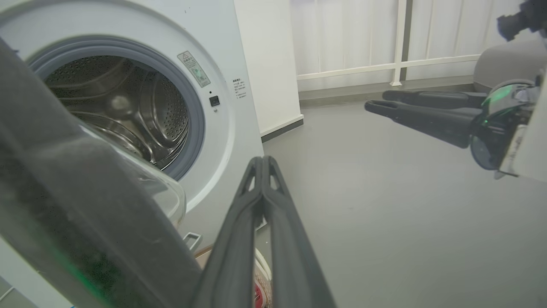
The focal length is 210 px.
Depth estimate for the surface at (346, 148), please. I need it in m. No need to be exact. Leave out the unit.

1.13

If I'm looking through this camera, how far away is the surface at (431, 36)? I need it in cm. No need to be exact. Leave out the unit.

163

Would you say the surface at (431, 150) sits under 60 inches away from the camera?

yes

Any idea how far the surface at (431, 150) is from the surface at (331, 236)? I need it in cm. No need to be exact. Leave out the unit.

70

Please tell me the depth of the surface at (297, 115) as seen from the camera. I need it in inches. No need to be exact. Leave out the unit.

57

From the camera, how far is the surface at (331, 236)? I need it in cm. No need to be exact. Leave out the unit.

68

